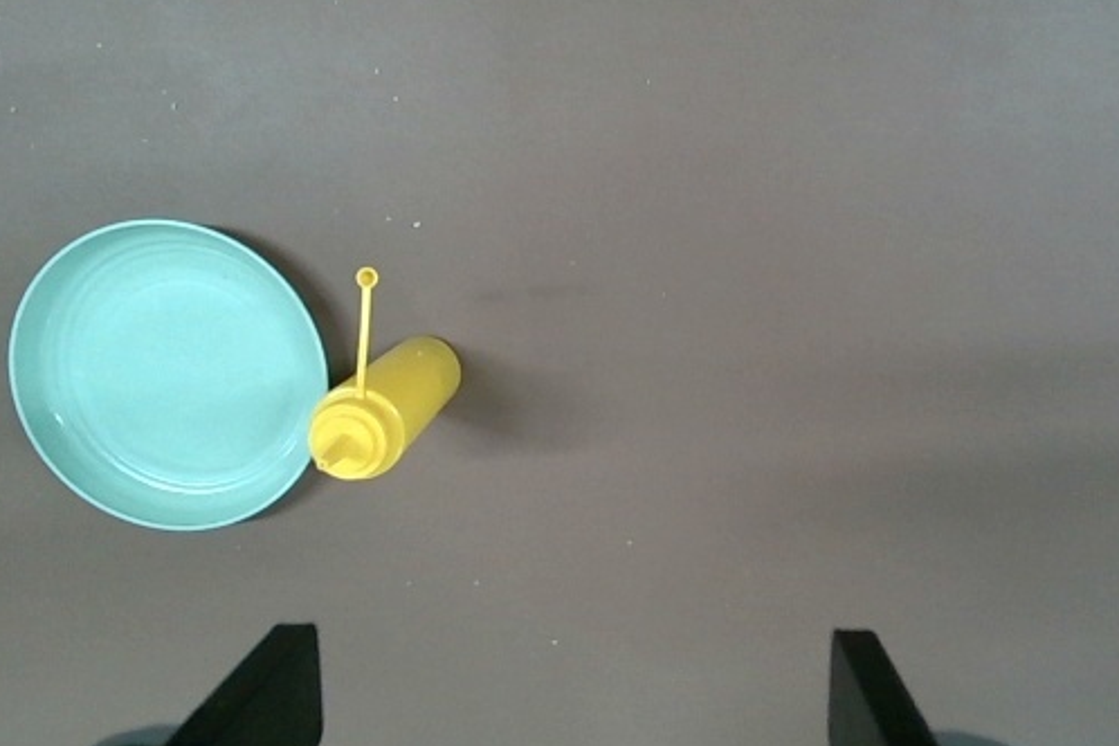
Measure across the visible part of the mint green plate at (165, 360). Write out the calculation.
Physical size: about 19.7 cm
Edge pixels: (128, 519), (203, 227)
Size in the image = sqrt((203 - 128)^2 + (519 - 227)^2) = 301 px
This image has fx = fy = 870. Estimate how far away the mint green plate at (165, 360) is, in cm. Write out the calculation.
Distance from the camera = focal length * physical size / size in the image = 870 * 19.7 / 301 = 56.9 cm
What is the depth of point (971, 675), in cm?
59.5
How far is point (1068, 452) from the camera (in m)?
0.567
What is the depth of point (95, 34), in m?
0.525
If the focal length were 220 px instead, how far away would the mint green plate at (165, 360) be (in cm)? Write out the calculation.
Distance from the camera = focal length * physical size / size in the image = 220 * 19.7 / 301 = 14.4 cm
